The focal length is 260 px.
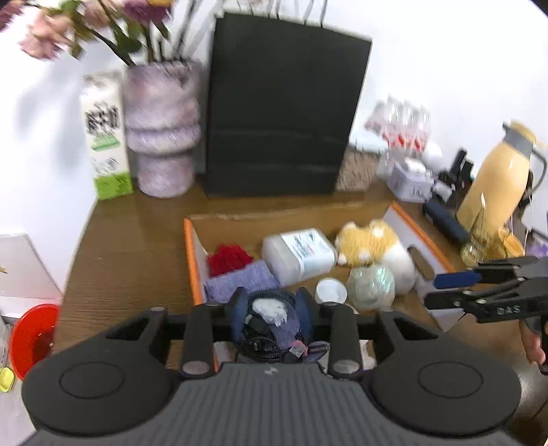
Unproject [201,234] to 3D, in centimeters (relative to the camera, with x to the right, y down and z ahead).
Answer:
(-9.1, 0.7, 31.8)

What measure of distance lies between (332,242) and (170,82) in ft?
1.123

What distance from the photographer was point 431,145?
1.969 ft

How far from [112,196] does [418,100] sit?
2.456 feet

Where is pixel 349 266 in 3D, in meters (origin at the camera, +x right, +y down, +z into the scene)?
(0.110, 0.052, 0.350)

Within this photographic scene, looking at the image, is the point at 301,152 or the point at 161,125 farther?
the point at 301,152

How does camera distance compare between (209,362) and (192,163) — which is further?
(192,163)

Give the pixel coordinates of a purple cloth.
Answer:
(240,281)

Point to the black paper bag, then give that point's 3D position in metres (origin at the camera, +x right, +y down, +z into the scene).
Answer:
[281,113], at (0.015, -0.192, 0.394)

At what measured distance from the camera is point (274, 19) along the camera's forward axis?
288mm

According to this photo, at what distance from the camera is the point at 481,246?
41.0cm

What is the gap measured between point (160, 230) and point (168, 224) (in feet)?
0.062

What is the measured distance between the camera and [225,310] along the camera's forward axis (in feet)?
0.339

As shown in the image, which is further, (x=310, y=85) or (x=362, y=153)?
(x=362, y=153)

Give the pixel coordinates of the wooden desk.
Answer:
(130, 247)

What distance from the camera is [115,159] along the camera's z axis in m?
0.381

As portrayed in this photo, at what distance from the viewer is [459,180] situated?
69.5cm

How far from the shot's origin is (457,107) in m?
0.559

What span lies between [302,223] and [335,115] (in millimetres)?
212

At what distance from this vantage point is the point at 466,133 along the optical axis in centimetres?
63.2
